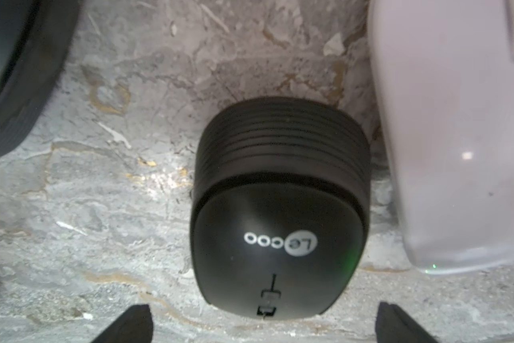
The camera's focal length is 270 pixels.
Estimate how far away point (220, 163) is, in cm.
7.5
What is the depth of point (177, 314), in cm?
14.9
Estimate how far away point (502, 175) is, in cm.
6.9
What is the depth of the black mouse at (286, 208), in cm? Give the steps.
Real span ≈ 5.3 cm
Opposite edges: (192, 203), (369, 213)
Apparent span = √((369 − 192)² + (213 − 203)²) = 177 px
Depth = focal length × real span ÷ apparent span = 270 × 5.3 ÷ 177 = 8.1 cm
